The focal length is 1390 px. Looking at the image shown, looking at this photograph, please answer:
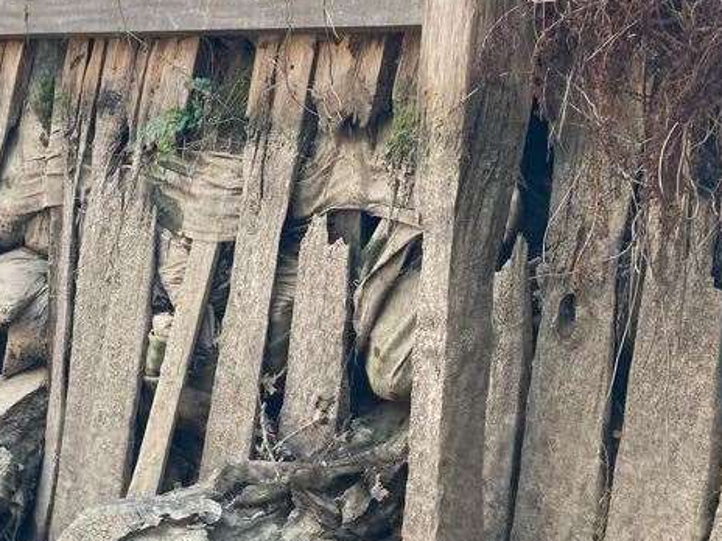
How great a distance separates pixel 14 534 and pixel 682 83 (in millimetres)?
3186

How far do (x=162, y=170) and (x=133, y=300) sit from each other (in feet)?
1.54

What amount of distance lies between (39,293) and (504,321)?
7.65ft

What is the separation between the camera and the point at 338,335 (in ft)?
13.1

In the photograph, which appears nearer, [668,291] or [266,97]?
[668,291]

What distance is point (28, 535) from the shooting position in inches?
203

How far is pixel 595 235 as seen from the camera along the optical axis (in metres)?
3.44

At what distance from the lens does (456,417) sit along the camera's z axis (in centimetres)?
349

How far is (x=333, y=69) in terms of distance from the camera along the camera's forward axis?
410cm

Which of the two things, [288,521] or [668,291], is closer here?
[668,291]

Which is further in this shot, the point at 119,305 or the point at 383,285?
the point at 119,305

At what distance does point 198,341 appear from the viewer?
449 centimetres

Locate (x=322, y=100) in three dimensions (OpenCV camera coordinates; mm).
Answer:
(-115, -500, 4122)

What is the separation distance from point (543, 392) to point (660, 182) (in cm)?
64

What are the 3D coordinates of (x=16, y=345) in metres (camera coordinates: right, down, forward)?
(-1.34, 0.29, 5.33)

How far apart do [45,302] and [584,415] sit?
256 centimetres

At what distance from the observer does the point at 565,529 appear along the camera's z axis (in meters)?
3.46

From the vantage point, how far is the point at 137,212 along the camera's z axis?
477 cm

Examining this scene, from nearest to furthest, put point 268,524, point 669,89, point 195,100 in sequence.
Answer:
point 669,89 < point 268,524 < point 195,100

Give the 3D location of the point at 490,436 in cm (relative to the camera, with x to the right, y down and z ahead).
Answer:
(33, 42, 361)

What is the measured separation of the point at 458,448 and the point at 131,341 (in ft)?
5.25

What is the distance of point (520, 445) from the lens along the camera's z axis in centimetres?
360

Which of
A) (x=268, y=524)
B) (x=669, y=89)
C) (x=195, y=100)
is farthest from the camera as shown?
(x=195, y=100)
